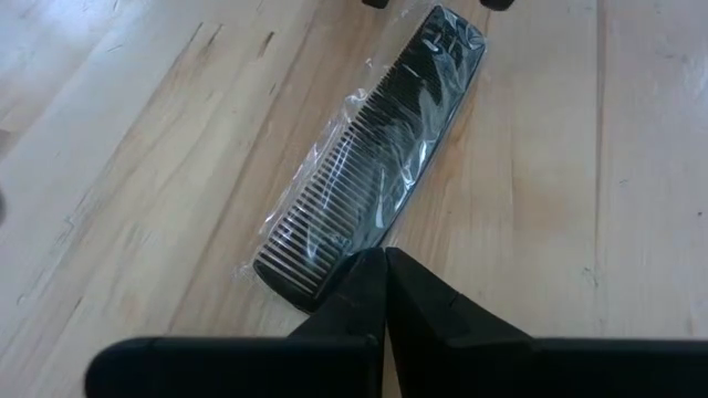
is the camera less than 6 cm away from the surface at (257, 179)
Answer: no
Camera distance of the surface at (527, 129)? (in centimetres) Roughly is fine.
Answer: 13 cm or so.
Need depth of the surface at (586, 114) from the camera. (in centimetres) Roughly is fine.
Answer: Estimated at 13 cm.
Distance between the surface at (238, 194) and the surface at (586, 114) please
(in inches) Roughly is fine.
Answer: About 5 in, straight-line.
